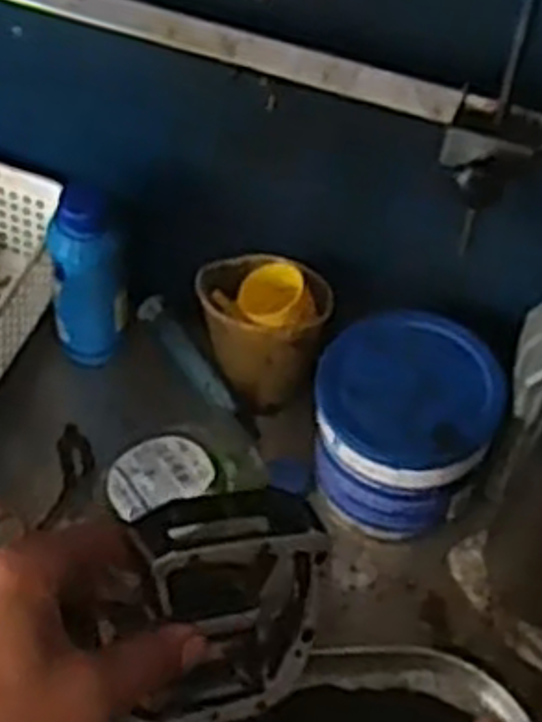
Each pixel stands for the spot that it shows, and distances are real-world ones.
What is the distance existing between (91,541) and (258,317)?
0.939 feet

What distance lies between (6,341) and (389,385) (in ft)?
0.79

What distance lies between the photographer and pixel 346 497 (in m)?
0.70

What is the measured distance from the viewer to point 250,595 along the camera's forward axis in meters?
0.49

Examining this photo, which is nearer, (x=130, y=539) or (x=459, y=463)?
(x=130, y=539)

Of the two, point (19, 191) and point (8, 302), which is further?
point (19, 191)

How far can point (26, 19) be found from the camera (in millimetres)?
680

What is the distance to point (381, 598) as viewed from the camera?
71.2 centimetres

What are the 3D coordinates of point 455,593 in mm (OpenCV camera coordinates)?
(107, 135, 708)

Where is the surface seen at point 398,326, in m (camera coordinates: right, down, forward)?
(0.073, -0.020, 0.689)

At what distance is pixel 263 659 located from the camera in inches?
20.58

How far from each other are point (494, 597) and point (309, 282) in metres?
0.21

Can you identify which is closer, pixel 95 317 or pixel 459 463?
pixel 459 463

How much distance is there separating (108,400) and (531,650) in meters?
0.31

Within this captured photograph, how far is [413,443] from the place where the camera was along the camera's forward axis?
0.66m

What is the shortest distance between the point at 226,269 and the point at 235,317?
3.4cm

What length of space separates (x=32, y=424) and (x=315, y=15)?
0.32 m

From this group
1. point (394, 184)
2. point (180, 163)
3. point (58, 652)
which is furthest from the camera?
point (180, 163)

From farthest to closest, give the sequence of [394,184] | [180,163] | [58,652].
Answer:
[180,163], [394,184], [58,652]

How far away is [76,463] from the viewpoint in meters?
0.76

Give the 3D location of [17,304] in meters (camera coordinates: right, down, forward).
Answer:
(-0.157, -0.035, 0.722)

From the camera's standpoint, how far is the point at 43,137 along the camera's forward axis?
747mm

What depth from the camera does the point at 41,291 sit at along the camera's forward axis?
0.77 m
